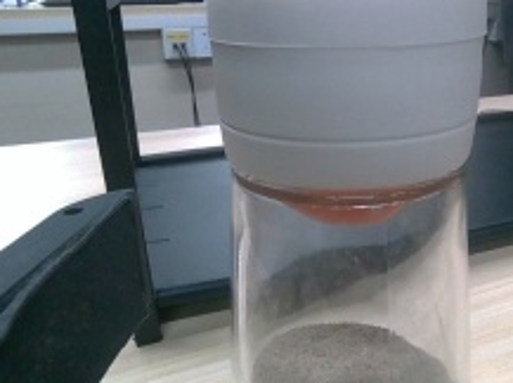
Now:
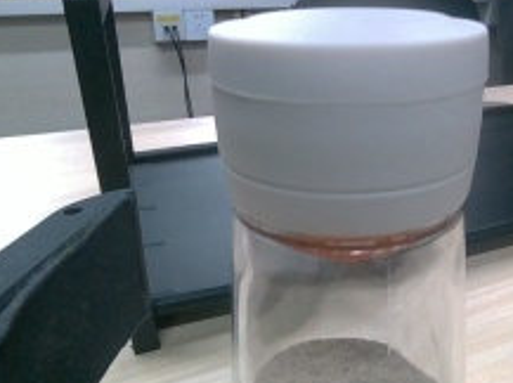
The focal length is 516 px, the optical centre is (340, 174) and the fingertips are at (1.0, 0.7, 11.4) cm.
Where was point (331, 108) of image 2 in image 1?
[328, 52]
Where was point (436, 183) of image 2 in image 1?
[436, 134]
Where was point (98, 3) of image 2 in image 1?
out of view
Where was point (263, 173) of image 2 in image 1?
[258, 121]
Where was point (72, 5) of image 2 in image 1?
out of view
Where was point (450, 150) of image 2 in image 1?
[450, 99]
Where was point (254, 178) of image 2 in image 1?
[251, 132]
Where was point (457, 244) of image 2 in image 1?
[459, 211]
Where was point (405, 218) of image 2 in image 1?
[405, 170]
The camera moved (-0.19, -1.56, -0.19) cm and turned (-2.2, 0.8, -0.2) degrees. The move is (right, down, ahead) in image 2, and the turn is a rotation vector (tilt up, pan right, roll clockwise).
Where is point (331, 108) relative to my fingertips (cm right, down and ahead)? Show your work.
Match in image 1: (328, 52)
Lens distortion: small
Corrected for the turn = (328, 52) rotated by (2.2, -0.8, 0.2) degrees = (321, 31)
Shift in y = 31 - 108 = -77 px
Pixels from centre = 31 - 174 = -143 px
Depth = (focal length * move down - pixels from centre * move ahead) / shift = (516 * (-1.56) - (-143) * (-0.19)) / (-77) = (-804.96 - 27.17) / (-77) = -832.13 / (-77) = 10.8 cm
Right of the camera = (x - centre x) * depth / focal length = (331 - 340) * 10.8 / 516 = -0.2 cm
Down from the camera = (y - centre y) * depth / focal length = (108 - 174) * 10.8 / 516 = -1.4 cm
Offset = (right, down, depth) - fingertips = (-0.2, -1.4, 10.8) - (1.0, 0.7, 11.4) = (-1.2, -2.1, -0.6) cm
Would the fingertips close on that exact spot? no
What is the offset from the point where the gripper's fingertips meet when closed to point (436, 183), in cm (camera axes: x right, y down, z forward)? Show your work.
Match in image 1: (436, 134)
Lens distortion: small
Corrected for the turn = (436, 134) rotated by (2.2, -0.8, 0.2) degrees = (429, 114)
Shift in y = 114 - 183 = -69 px
Pixels from centre = 114 - 174 = -60 px
Depth = (focal length * move down - pixels from centre * move ahead) / shift = (516 * (-1.56) - (-60) * (-0.19)) / (-69) = (-804.96 - 11.4) / (-69) = -816.36 / (-69) = 11.8 cm
Right of the camera = (x - centre x) * depth / focal length = (436 - 340) * 11.8 / 516 = 2.2 cm
Down from the camera = (y - centre y) * depth / focal length = (183 - 174) * 11.8 / 516 = 0.2 cm
Offset = (right, down, depth) - fingertips = (2.2, 0.2, 11.8) - (1.0, 0.7, 11.4) = (1.2, -0.5, 0.4) cm
Would the fingertips close on that exact spot? maybe
